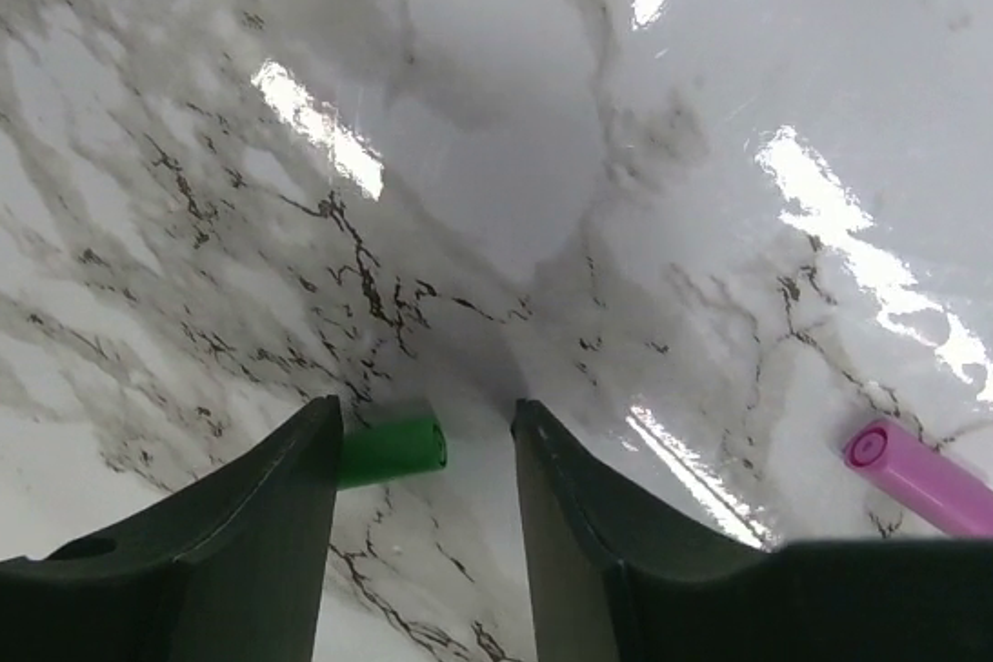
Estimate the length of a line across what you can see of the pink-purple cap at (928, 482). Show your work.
Real span ≈ 1.3 cm
Opposite edges: (909, 510), (946, 457)
Span in the image = √((946 - 909)² + (510 - 457)²) = 65 px
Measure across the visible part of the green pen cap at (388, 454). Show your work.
Real span ≈ 1.1 cm
Opposite edges: (383, 427), (394, 477)
Span in the image = √((394 - 383)² + (477 - 427)²) = 51 px
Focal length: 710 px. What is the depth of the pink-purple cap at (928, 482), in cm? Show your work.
Distance = focal length × real span / span in the image = 710 × 1.3 / 65 = 14.2 cm
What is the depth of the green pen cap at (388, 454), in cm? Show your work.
Distance = focal length × real span / span in the image = 710 × 1.1 / 51 = 15.3 cm
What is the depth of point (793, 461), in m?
0.149
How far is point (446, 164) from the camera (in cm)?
13.4
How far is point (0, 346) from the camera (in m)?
0.161
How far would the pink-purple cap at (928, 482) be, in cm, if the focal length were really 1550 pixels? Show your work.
Distance = focal length × real span / span in the image = 1550 × 1.3 / 65 = 31.0 cm
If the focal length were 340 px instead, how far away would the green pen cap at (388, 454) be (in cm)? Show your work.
Distance = focal length × real span / span in the image = 340 × 1.1 / 51 = 7.3 cm
